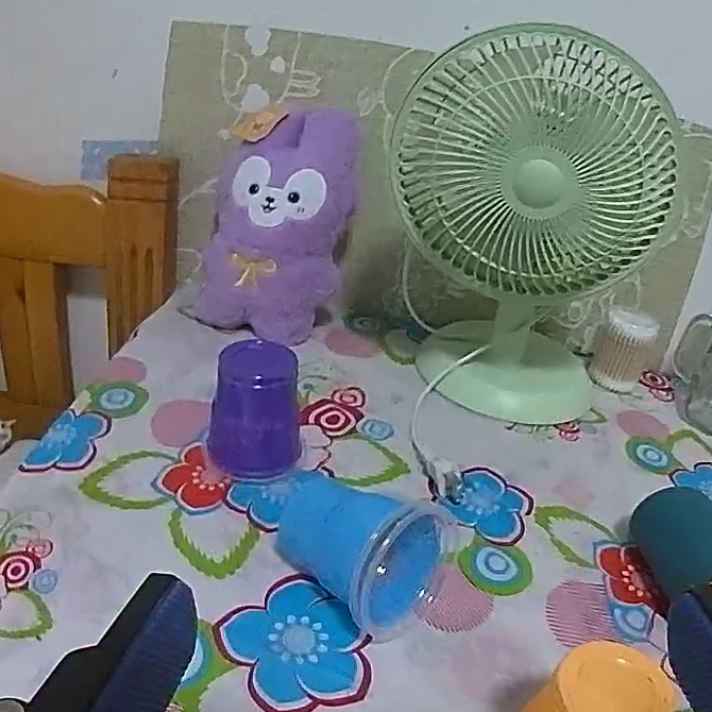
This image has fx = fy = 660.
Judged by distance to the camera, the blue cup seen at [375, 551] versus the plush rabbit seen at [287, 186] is closer.
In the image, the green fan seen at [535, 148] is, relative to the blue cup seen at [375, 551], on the right.
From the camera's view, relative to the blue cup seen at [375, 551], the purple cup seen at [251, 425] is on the left.
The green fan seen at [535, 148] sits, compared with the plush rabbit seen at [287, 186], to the right in the photo.
